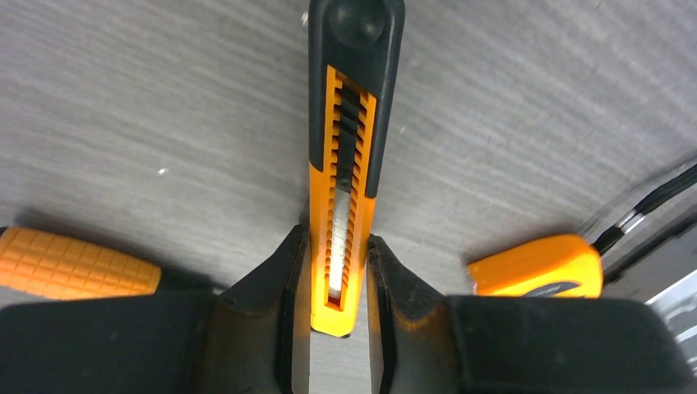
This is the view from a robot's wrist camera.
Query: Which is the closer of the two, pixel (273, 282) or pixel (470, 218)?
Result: pixel (273, 282)
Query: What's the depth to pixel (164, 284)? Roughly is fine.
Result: 0.15 meters
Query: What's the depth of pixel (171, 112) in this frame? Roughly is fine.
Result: 0.11 meters
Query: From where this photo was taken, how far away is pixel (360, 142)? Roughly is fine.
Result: 0.11 meters
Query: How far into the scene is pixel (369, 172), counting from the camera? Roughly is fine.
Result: 0.11 meters
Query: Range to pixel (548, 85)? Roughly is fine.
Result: 0.12 meters
